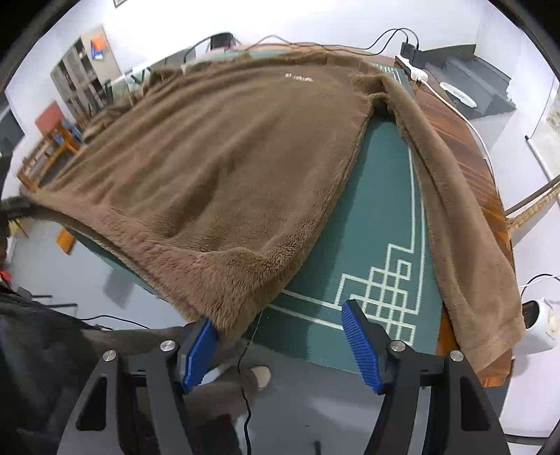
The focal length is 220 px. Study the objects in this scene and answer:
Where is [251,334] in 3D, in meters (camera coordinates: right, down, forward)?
(-0.025, 0.068, 0.158)

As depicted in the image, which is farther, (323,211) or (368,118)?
(368,118)

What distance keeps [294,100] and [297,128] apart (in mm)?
81

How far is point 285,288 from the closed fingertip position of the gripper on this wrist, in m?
0.04

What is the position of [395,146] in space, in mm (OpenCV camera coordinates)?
(153, -137, 241)

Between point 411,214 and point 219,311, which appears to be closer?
point 219,311

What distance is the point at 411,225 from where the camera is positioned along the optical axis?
18.9cm

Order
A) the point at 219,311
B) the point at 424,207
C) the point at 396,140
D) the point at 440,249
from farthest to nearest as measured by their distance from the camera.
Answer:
the point at 396,140 → the point at 424,207 → the point at 440,249 → the point at 219,311

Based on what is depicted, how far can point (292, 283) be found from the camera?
173mm

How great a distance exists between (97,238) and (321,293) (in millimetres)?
213

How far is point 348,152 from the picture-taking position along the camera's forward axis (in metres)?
0.22

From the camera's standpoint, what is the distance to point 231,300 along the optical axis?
0.382 feet

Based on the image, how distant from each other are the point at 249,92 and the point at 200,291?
0.34m

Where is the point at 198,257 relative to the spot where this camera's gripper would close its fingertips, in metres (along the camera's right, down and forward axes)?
(-0.055, -0.030, 0.001)

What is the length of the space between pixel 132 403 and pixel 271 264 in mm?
112

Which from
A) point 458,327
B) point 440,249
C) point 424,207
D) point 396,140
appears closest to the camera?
point 458,327

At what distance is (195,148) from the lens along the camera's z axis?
0.23 metres

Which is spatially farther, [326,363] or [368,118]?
[368,118]

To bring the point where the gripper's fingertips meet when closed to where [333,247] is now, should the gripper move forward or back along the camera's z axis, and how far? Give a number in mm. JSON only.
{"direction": "forward", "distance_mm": 55}

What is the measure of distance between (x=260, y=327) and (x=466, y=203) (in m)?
0.23

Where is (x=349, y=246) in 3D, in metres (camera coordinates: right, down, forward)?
(0.058, -0.001, 0.184)

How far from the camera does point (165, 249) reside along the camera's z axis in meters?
0.14

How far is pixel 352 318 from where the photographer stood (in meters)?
0.10

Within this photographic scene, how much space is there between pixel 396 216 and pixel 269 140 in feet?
0.54

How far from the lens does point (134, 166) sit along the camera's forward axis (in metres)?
0.23

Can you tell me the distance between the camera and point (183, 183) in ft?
0.68

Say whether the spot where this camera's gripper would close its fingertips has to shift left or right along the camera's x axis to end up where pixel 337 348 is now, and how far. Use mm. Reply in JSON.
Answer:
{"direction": "right", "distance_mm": 41}
